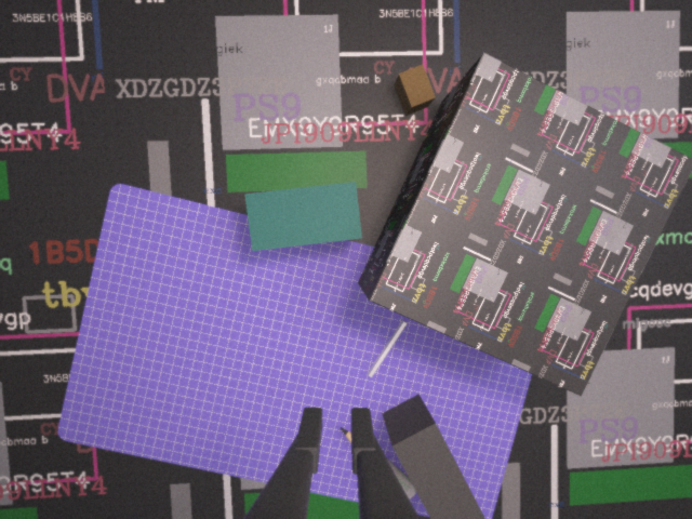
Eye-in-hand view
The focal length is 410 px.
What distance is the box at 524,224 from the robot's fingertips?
Around 19.8 cm to the box at 524,224.
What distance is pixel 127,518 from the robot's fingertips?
Around 35.9 cm to pixel 127,518.
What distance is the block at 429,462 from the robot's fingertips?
Around 22.4 cm to the block at 429,462.
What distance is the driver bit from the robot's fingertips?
Around 23.7 cm to the driver bit.
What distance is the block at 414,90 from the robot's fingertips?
Around 28.4 cm to the block at 414,90.
